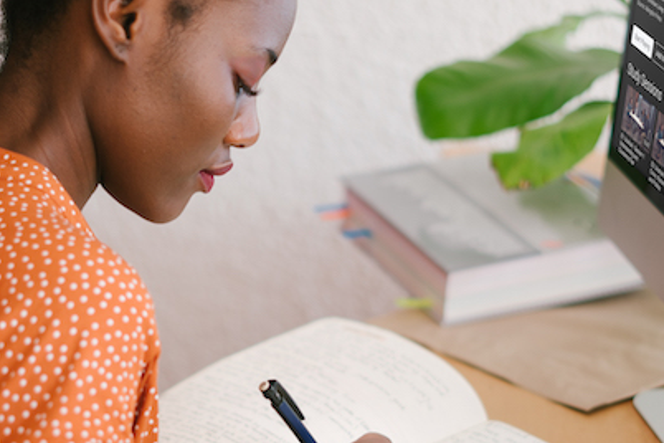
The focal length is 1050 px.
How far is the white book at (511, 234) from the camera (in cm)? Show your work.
Opposite edges: (344, 181), (641, 284)
Actual span ≈ 33.7 cm
Span in the image = √((641 − 344)² + (284 − 181)²) = 314 px
Distance from the camera = focal length × actual span / span in the image = 1050 × 33.7 / 314 = 112.7 cm
